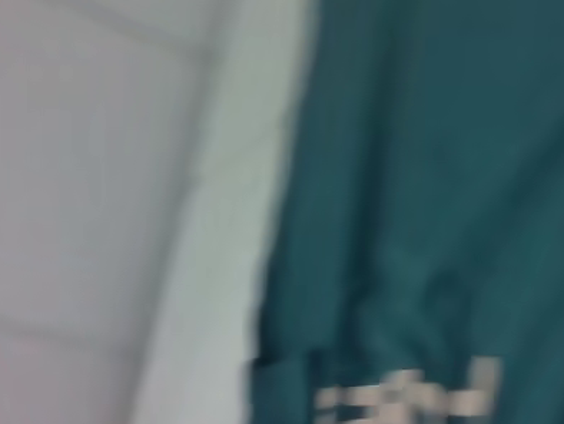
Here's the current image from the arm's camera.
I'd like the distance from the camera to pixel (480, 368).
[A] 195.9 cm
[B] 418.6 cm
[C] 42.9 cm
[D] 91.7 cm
C
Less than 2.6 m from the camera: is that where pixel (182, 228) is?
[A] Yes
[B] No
A
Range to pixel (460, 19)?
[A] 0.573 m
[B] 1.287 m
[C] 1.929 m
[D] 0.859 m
A
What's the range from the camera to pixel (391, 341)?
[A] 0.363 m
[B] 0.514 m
B
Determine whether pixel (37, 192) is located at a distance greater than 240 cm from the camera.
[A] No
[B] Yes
A
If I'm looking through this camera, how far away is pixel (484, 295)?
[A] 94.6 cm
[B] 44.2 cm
B
